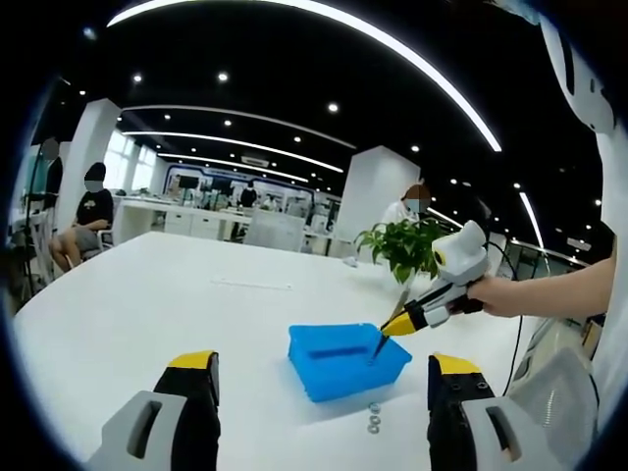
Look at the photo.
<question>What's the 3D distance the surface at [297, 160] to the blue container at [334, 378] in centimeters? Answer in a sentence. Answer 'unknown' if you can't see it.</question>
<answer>The distance is about 516.5 centimeters.</answer>
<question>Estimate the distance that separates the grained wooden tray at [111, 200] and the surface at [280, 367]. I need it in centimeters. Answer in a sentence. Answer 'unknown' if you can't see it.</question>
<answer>unknown</answer>
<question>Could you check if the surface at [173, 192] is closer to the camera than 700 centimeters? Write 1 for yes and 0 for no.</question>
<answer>1</answer>
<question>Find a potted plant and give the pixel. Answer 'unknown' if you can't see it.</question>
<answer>[408, 245]</answer>
